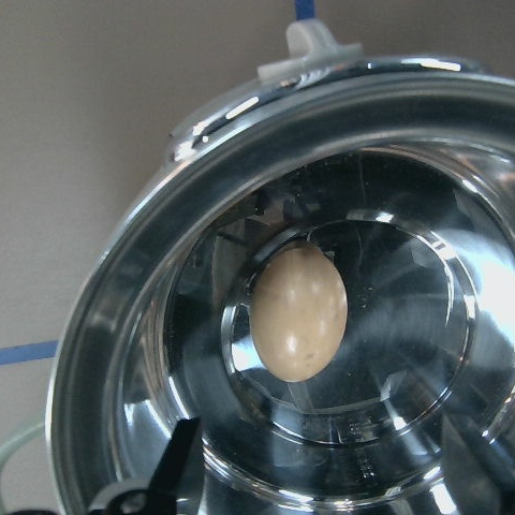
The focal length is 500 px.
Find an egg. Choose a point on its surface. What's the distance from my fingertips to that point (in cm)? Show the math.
Where the fingertips would meet: pixel (320, 437), depth ≈ 16.0 cm
Egg: pixel (298, 306), depth ≈ 15.2 cm
Ahead = object depth − fingertip depth = 15.2 − 16.0 = -0.8 cm
Right of the fingertips ≈ -0.7 cm
Down from the fingertips ≈ -4.3 cm
Distance = √(ahead² + right² + down²) = √((-0.8)² + (-0.7)² + (-4.3)²) = 4.4 cm
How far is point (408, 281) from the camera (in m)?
0.268
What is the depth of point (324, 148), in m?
0.151
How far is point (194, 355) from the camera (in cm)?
24.0
